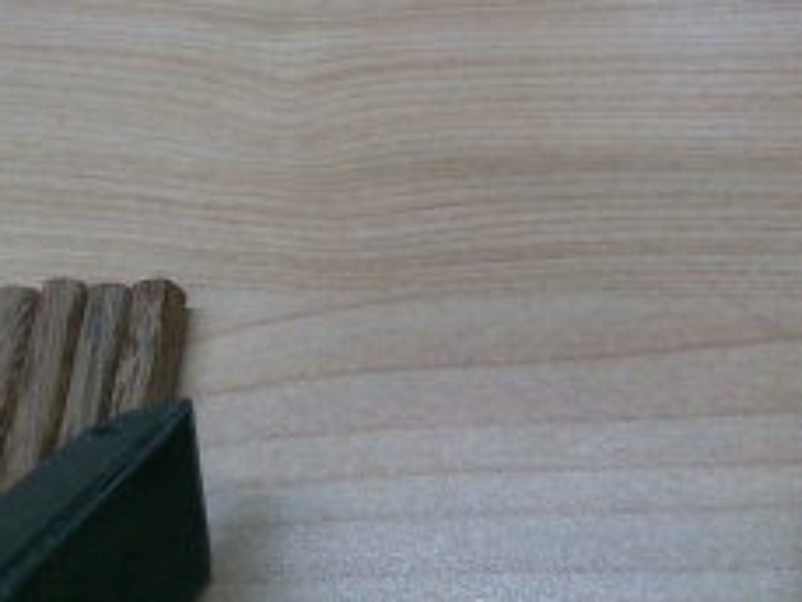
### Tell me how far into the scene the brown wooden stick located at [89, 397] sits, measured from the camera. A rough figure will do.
10 centimeters

